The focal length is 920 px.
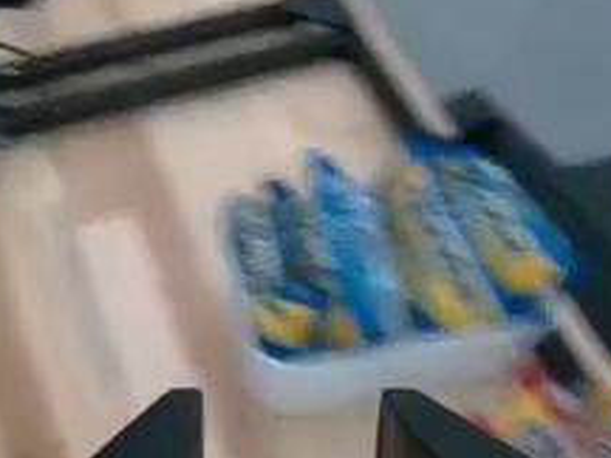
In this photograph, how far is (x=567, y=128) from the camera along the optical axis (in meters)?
1.942

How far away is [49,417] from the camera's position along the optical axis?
586 mm

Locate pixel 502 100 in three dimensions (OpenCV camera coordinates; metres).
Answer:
(0.403, -0.267, 1.979)

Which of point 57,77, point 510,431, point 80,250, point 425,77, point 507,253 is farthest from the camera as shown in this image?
point 425,77

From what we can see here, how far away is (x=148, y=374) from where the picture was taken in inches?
24.14

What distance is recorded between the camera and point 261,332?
551 millimetres

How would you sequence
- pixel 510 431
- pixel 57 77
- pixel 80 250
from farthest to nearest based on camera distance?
pixel 57 77 > pixel 80 250 > pixel 510 431

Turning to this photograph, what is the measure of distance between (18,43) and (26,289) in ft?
0.839

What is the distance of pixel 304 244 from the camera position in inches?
22.07

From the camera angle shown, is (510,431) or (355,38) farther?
(355,38)

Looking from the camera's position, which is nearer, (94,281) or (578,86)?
(94,281)

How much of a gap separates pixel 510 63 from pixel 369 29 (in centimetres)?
131.0

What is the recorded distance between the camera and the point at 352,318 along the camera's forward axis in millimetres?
548

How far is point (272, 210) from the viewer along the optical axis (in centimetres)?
58.2

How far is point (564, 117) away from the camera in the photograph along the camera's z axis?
1.959 meters

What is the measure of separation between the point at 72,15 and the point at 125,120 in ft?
0.432

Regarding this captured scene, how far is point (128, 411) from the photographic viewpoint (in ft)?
1.952

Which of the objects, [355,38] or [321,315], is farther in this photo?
[355,38]

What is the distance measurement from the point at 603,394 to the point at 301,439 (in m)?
0.189

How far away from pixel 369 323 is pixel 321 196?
0.283 ft

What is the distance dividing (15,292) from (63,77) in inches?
8.60

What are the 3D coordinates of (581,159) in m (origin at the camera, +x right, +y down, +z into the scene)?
(0.539, -0.135, 1.885)

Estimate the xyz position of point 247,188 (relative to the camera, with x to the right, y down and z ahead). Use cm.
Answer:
(-4.8, -3.2, 72.4)
